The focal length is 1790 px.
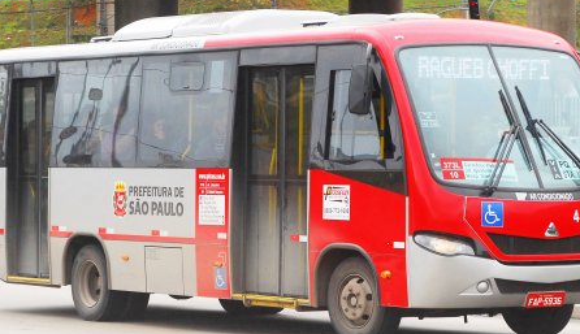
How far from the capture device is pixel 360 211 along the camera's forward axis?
15.6 meters

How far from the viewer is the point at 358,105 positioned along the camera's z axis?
50.4ft

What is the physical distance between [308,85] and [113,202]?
10.6 ft

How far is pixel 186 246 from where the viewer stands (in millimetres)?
17603

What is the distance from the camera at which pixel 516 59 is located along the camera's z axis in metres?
16.2

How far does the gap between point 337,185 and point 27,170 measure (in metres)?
5.43

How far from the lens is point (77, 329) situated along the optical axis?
17845 mm

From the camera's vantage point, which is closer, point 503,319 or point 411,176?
point 411,176

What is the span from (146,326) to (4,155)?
3.23m

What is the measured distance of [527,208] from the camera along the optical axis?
15.2 meters

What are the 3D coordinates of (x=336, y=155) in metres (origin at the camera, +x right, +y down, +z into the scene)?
(0.41, -0.10, 15.98)

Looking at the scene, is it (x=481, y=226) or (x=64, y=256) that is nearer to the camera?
(x=481, y=226)

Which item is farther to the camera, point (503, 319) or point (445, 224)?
point (503, 319)

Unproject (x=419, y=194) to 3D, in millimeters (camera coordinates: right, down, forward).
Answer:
(1091, 230, 15071)

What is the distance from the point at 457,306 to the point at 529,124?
1861mm

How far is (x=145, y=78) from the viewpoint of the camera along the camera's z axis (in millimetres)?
18430

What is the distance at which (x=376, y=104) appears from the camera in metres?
15.6

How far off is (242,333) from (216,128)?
2.00 meters

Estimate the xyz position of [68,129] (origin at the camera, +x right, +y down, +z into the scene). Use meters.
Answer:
(-2.42, -0.41, 19.53)

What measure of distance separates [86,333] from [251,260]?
6.00 feet

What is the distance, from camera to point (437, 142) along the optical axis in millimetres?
15297
